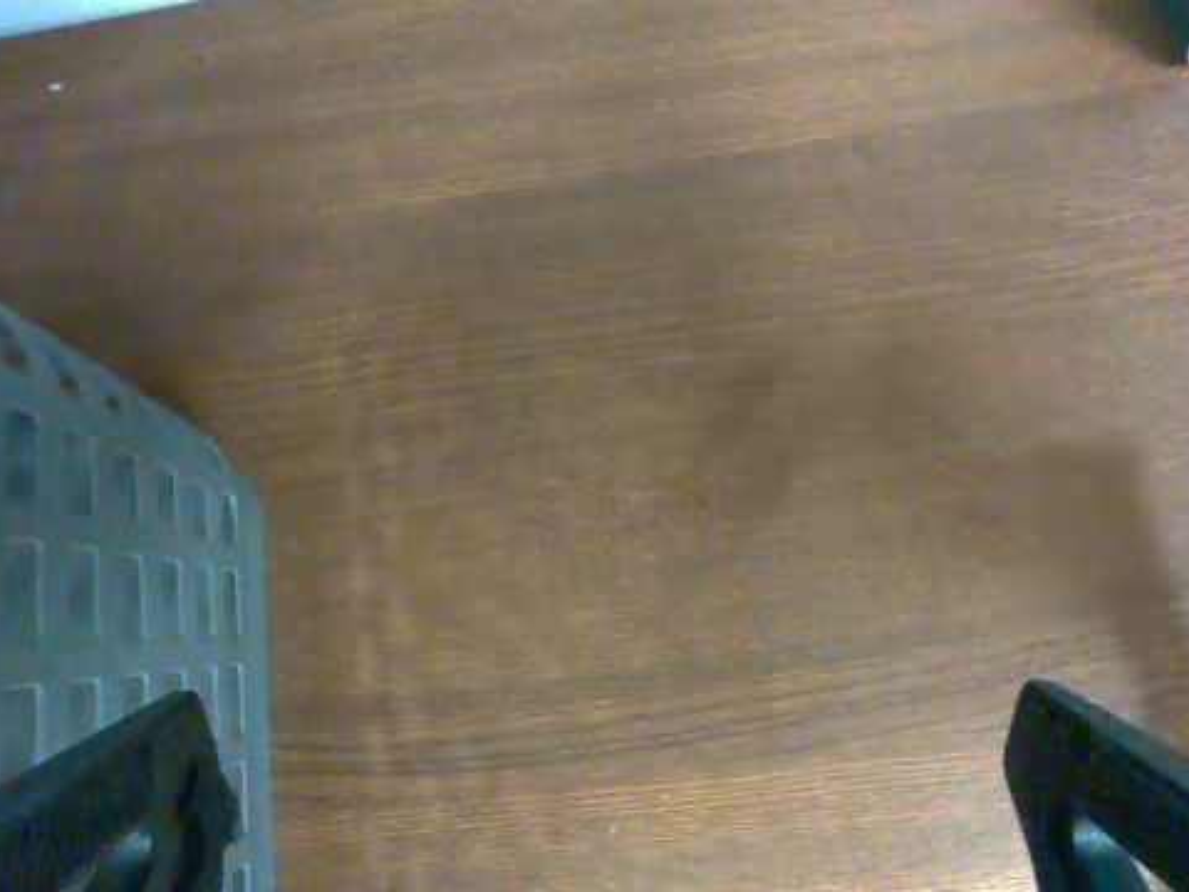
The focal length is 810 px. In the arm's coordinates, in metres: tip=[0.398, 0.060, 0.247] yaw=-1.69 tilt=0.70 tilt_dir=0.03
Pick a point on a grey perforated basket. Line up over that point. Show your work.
Grey perforated basket: pixel (45, 519)
Where the gripper would land: (685, 668)
Gap right in the picture ~ -0.168 m
Gap up in the picture ~ 0.040 m
Picture right, in the arm's axes = (cos(yaw), sin(yaw)) = (cos(-1.69), sin(-1.69)) = (-0.119, -0.993)
Picture up, in the arm's axes = (-sin(yaw), cos(yaw)) = (0.993, -0.119)
Move = gap right * picture right + gap up * picture up = -0.168 * (-0.119, -0.993) + 0.040 * (0.993, -0.119) = (0.060, 0.162) m
Target = tip + move = (0.398, 0.060) + (0.060, 0.162) = (0.458, 0.222) m
Length of the move = sqrt(0.060**2 + 0.162**2) = 0.173 m
Already lined up (within 0.02 m)? 0.173 >= 0.02, so no
